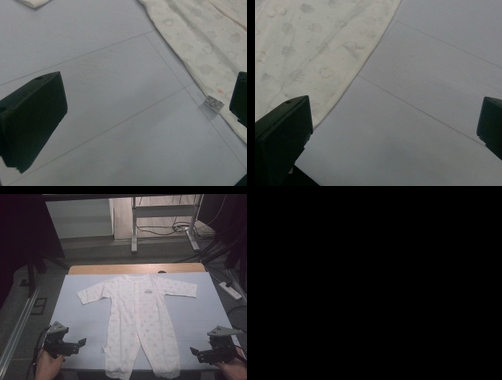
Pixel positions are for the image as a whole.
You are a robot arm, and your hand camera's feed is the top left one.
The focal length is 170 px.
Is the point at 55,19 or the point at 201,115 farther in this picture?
the point at 55,19

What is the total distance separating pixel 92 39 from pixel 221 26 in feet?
0.632

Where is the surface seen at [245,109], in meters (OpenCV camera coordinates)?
(0.057, 0.007, 0.073)

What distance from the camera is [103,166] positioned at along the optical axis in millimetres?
153

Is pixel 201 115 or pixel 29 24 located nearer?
pixel 201 115

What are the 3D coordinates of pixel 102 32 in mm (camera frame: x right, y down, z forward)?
(-27, -78, 222)

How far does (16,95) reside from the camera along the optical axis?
0.219 feet

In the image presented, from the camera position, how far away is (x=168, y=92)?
0.191m

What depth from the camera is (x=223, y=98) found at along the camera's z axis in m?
0.190

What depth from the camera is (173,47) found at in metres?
0.217

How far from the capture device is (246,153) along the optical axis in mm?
167

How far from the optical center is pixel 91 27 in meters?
0.224

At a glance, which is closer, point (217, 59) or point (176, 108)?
point (176, 108)

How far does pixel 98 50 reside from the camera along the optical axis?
209 millimetres

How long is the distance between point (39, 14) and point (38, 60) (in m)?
0.074

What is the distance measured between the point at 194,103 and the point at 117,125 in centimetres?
9.2

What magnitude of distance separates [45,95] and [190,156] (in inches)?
5.76

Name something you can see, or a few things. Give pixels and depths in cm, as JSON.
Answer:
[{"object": "small label", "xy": [213, 104], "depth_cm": 17.6}]
